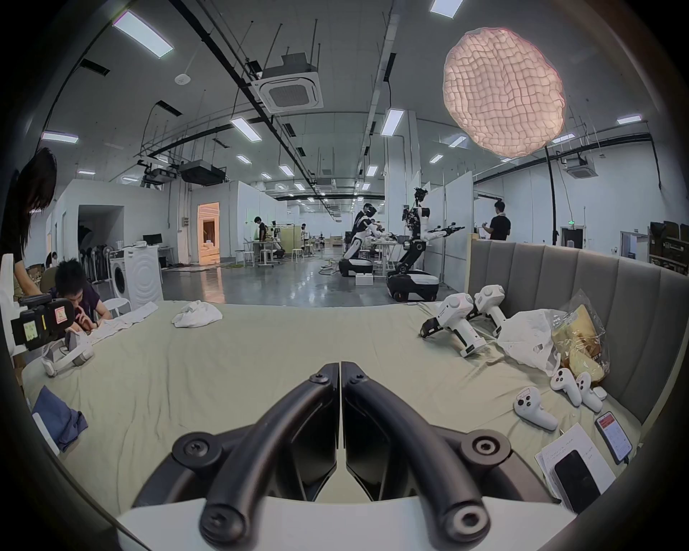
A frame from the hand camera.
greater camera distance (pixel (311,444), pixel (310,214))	Pixel (310,214).
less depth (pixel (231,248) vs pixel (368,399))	Pixel (368,399).
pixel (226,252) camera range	6.34 metres.
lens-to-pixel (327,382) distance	0.08 metres.
